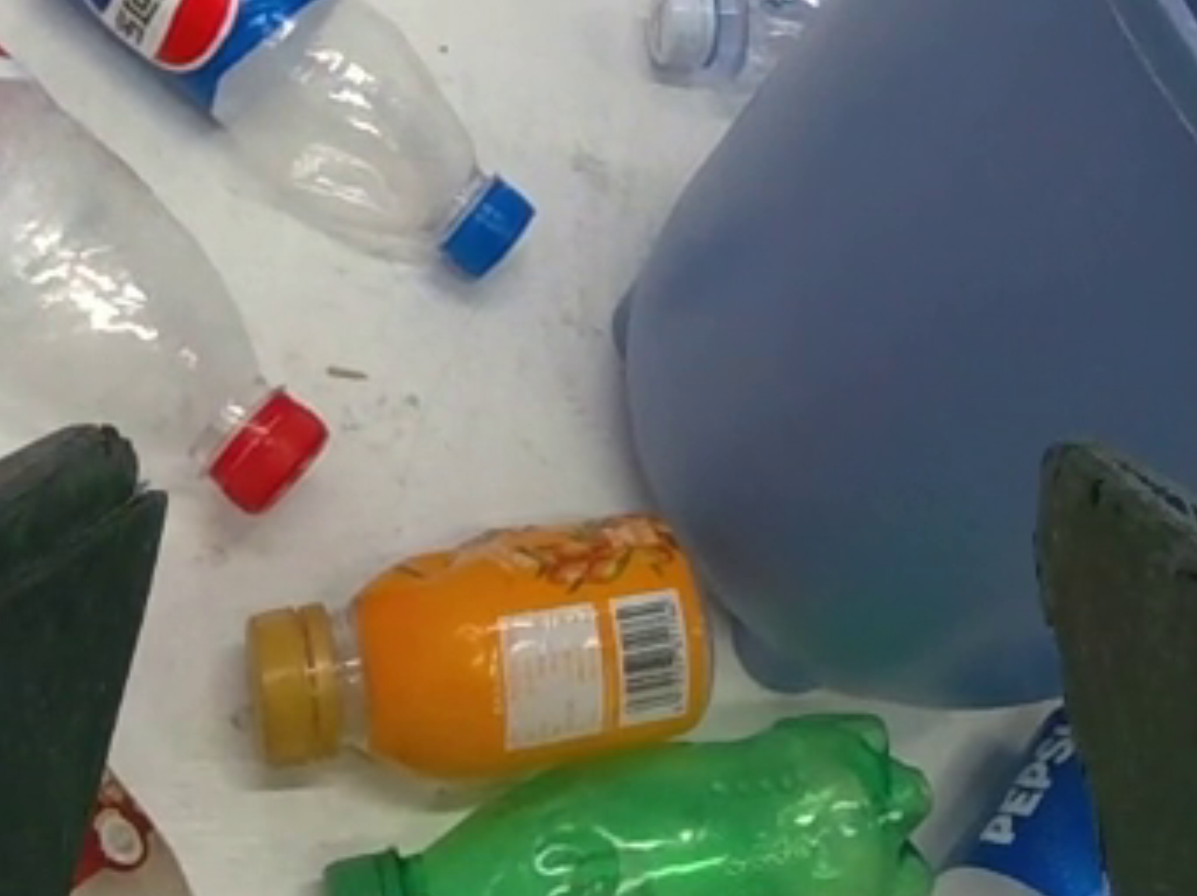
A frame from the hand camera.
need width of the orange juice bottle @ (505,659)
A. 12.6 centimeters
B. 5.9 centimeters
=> B
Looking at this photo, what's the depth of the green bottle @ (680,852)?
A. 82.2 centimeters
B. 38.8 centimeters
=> B
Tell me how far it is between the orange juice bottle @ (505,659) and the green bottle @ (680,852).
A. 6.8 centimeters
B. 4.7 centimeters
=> A
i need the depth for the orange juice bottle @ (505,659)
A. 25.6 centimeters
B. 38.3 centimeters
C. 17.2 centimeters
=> B
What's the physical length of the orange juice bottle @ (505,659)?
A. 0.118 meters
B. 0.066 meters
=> A
